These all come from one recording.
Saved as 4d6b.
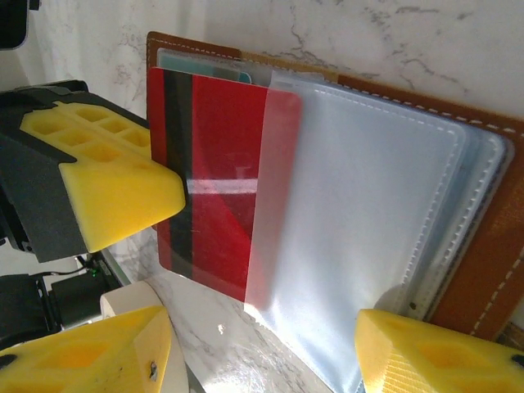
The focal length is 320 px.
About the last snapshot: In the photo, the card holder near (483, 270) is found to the right of the gripper.
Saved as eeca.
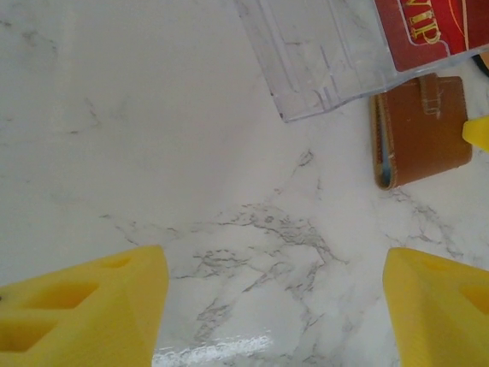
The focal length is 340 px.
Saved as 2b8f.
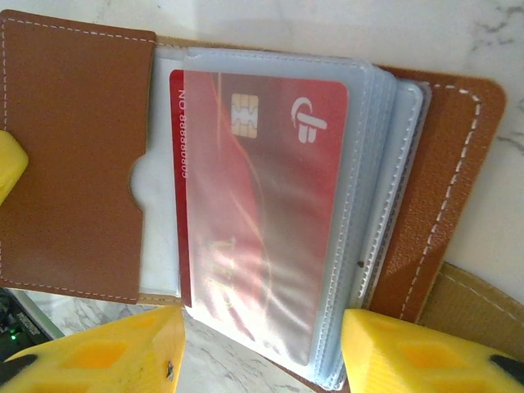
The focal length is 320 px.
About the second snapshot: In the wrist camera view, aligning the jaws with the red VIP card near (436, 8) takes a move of 78 mm right and 57 mm up.
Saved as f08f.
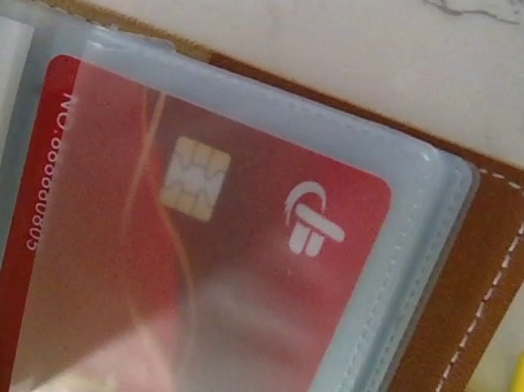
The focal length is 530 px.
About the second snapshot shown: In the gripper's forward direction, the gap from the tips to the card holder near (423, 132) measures 159 mm.
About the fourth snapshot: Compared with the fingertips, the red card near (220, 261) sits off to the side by 4 mm left.
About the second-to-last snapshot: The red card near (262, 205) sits 35 mm from the gripper's fingertips.
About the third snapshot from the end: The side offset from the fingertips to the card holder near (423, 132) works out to 108 mm right.
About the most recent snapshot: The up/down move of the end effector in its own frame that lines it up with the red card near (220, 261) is 26 mm up.
